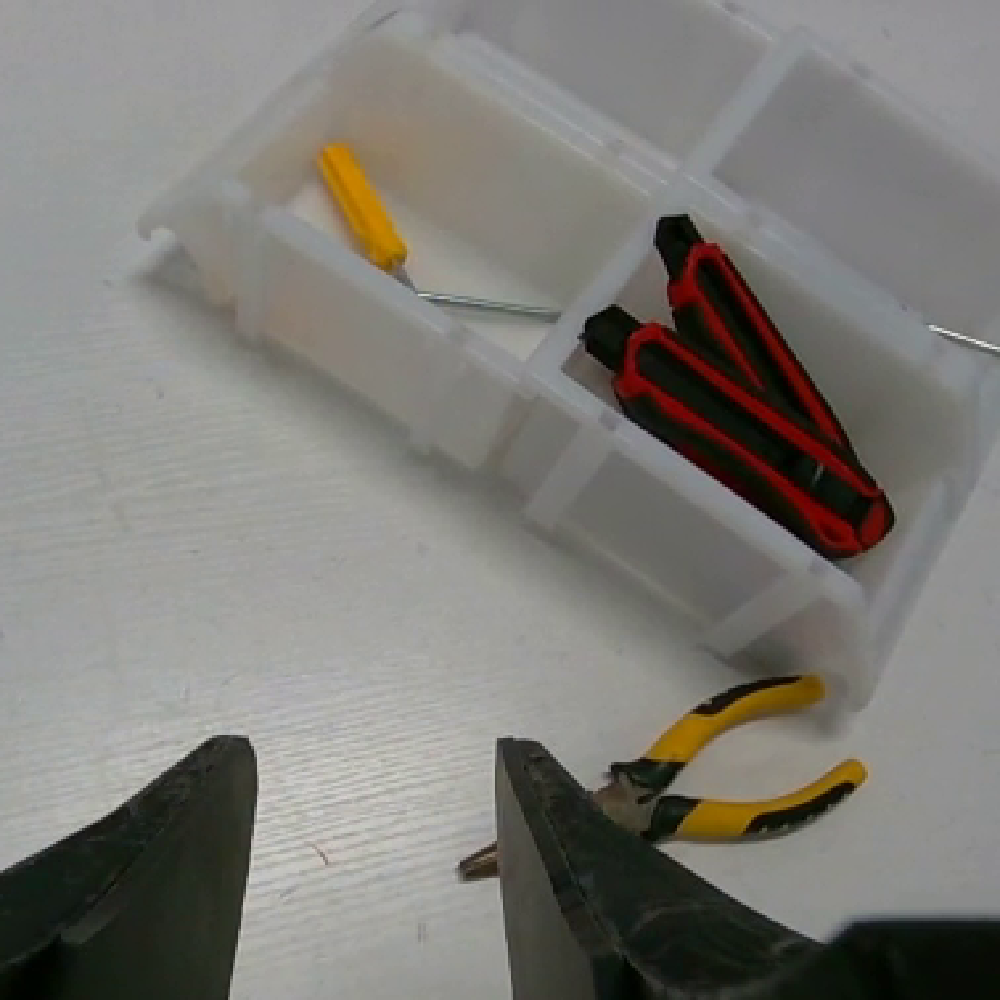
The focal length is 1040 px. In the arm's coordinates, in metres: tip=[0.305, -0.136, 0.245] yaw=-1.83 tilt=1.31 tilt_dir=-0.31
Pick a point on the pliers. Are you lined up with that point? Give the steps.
Pliers: at (636, 800)
Where the gripper would land if it went straight down: (269, 964)
Gap right in the picture: about 0.132 m
Gap up in the picture: about 0.061 m
Picture right, in the arm's axes = (cos(yaw), sin(yaw)) = (cos(-1.83), sin(-1.83)) = (-0.256, -0.967)
Picture up, in the arm's axes = (-sin(yaw), cos(yaw)) = (0.967, -0.256)
Move = gap right * picture right + gap up * picture up = 0.132 * (-0.256, -0.967) + 0.061 * (0.967, -0.256) = (0.025, -0.143) m
Goal = tip + move = (0.305, -0.136) + (0.025, -0.143) = (0.330, -0.279) m
Distance to move = sqrt(0.025^2 + (-0.143)^2) = 0.145 m
Lined up (within 0.02 m)? 0.145 >= 0.02, so no
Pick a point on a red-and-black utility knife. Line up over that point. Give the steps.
Red-and-black utility knife: at (808, 482)
Where the gripper would land if it went straight down: (269, 964)
Gap right in the picture: about 0.194 m
Gap up in the picture: about 0.178 m
Picture right, in the arm's axes = (cos(yaw), sin(yaw)) = (cos(-1.83), sin(-1.83)) = (-0.256, -0.967)
Picture up, in the arm's axes = (-sin(yaw), cos(yaw)) = (0.967, -0.256)
Move = gap right * picture right + gap up * picture up = 0.194 * (-0.256, -0.967) + 0.178 * (0.967, -0.256) = (0.122, -0.233) m
Goal = tip + move = (0.305, -0.136) + (0.122, -0.233) = (0.427, -0.369) m
Distance to move = sqrt(0.122^2 + (-0.233)^2) = 0.263 m
Already lined up (within 0.02 m)? 0.263 >= 0.02, so no
